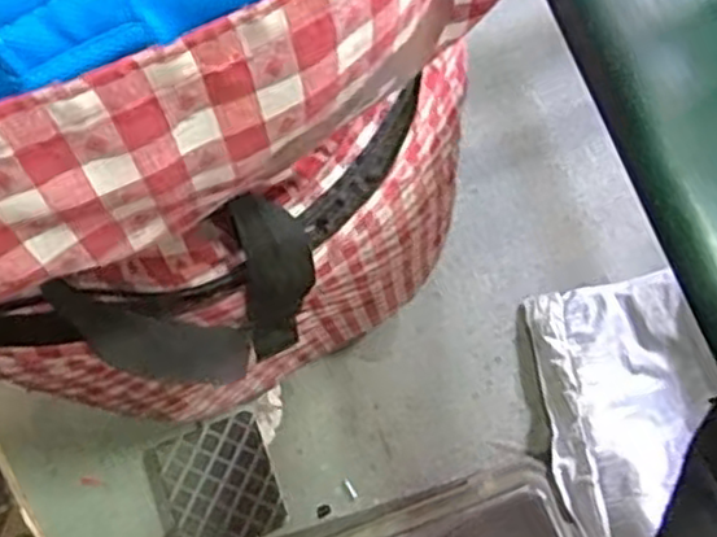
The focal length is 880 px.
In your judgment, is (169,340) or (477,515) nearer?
(169,340)

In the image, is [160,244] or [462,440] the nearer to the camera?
[160,244]

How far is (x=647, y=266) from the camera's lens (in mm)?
1209

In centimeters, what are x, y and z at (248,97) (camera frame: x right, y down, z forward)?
(-2.4, -3.7, 19.2)

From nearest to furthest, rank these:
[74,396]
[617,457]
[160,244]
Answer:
1. [160,244]
2. [74,396]
3. [617,457]

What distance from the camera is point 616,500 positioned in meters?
1.124

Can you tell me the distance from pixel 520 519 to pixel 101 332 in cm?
86.8

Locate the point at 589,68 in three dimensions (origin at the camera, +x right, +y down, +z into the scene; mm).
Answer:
(132, -114, 500)

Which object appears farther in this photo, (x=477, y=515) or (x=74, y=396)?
(x=477, y=515)

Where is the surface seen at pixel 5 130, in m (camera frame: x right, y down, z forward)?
(-0.067, -0.026, 0.168)

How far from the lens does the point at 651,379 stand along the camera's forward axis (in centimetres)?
117.5

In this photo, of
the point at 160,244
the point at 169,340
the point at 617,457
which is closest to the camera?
the point at 160,244

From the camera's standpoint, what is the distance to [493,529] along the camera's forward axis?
3.685 feet

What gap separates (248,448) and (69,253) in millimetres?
908

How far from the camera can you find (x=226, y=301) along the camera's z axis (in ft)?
1.365

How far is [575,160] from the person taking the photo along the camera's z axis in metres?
1.281

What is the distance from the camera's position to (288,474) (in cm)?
122.4

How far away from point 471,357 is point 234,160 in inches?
41.38

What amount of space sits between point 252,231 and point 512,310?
93.1 centimetres

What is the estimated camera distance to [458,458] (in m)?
1.206

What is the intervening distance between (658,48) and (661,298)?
759 mm

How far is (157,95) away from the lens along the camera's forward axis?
7.09 inches

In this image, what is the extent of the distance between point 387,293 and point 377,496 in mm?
537
